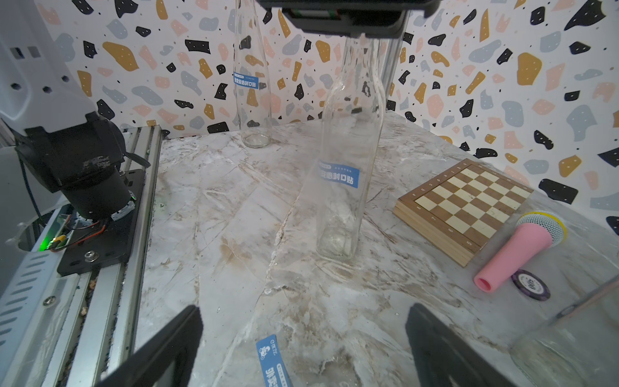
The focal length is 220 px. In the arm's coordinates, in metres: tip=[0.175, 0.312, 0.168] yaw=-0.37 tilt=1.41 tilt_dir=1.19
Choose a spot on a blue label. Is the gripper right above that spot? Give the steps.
Blue label: at (274, 368)
Where the gripper would land: below the picture
Gap right in the picture ≈ -0.021 m
Gap up in the picture ≈ 0.027 m
Picture right, in the arm's axes = (cos(yaw), sin(yaw)) = (cos(-0.37), sin(-0.37)) = (0.932, -0.362)
Picture up, in the arm's axes = (-sin(yaw), cos(yaw)) = (0.362, 0.932)
Move = gap right * picture right + gap up * picture up = -0.021 * (0.932, -0.362) + 0.027 * (0.362, 0.932) = (-0.010, 0.033) m
Goal = tip + move = (0.175, 0.312) + (-0.010, 0.033) = (0.165, 0.345) m
Length of the move = sqrt((-0.010)^2 + 0.033^2) = 0.034 m
Lined up (within 0.02 m)? 0.034 >= 0.02, so no
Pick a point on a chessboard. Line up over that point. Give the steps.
Chessboard: at (461, 206)
Where the gripper would land: below the picture
Gap right in the picture ≈ 0.254 m
Gap up in the picture ≈ 0.223 m
Picture right, in the arm's axes = (cos(yaw), sin(yaw)) = (cos(-0.37), sin(-0.37)) = (0.932, -0.362)
Picture up, in the arm's axes = (-sin(yaw), cos(yaw)) = (0.362, 0.932)
Move = gap right * picture right + gap up * picture up = 0.254 * (0.932, -0.362) + 0.223 * (0.362, 0.932) = (0.317, 0.116) m
Goal = tip + move = (0.175, 0.312) + (0.317, 0.116) = (0.492, 0.428) m
Length of the move = sqrt(0.317^2 + 0.116^2) = 0.338 m
Lined up before moving (within 0.02 m)? 0.338 >= 0.02, so no
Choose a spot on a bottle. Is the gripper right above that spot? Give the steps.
Bottle: at (353, 114)
Where the gripper would land: below the picture
Gap right in the picture ≈ 0.037 m
Gap up in the picture ≈ 0.139 m
Picture right, in the arm's axes = (cos(yaw), sin(yaw)) = (cos(-0.37), sin(-0.37)) = (0.932, -0.362)
Picture up, in the arm's axes = (-sin(yaw), cos(yaw)) = (0.362, 0.932)
Move = gap right * picture right + gap up * picture up = 0.037 * (0.932, -0.362) + 0.139 * (0.362, 0.932) = (0.085, 0.116) m
Goal = tip + move = (0.175, 0.312) + (0.085, 0.116) = (0.260, 0.428) m
Length of the move = sqrt(0.085^2 + 0.116^2) = 0.144 m
Lined up (within 0.02 m)? 0.144 >= 0.02, so no
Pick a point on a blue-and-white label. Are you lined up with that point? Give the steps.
Blue-and-white label: at (334, 172)
Where the gripper would land: below the picture
Gap right in the picture ≈ 0.027 m
Gap up in the picture ≈ 0.139 m
Picture right, in the arm's axes = (cos(yaw), sin(yaw)) = (cos(-0.37), sin(-0.37)) = (0.932, -0.362)
Picture up, in the arm's axes = (-sin(yaw), cos(yaw)) = (0.362, 0.932)
Move = gap right * picture right + gap up * picture up = 0.027 * (0.932, -0.362) + 0.139 * (0.362, 0.932) = (0.075, 0.120) m
Goal = tip + move = (0.175, 0.312) + (0.075, 0.120) = (0.250, 0.432) m
Length of the move = sqrt(0.075^2 + 0.120^2) = 0.142 m
Lined up (within 0.02 m)? 0.142 >= 0.02, so no
